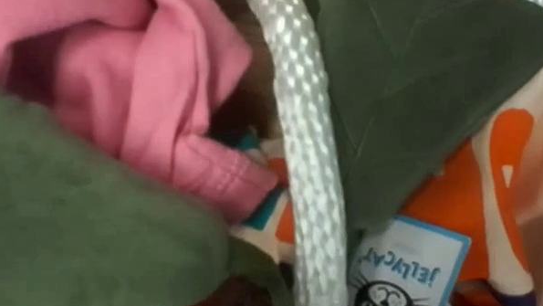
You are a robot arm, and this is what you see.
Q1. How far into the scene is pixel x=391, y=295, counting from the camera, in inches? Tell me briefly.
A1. Pixel x=391, y=295 lies at roughly 7.2in from the camera.

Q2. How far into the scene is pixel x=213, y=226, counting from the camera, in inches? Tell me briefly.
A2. Pixel x=213, y=226 lies at roughly 6.7in from the camera.

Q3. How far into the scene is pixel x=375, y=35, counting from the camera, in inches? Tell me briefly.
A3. Pixel x=375, y=35 lies at roughly 7.0in from the camera.

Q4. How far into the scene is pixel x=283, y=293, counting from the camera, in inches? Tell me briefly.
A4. Pixel x=283, y=293 lies at roughly 7.4in from the camera.

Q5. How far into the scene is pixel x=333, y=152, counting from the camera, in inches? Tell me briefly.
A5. Pixel x=333, y=152 lies at roughly 6.8in from the camera.

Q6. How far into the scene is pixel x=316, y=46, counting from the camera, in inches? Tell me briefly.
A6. Pixel x=316, y=46 lies at roughly 7.1in from the camera.

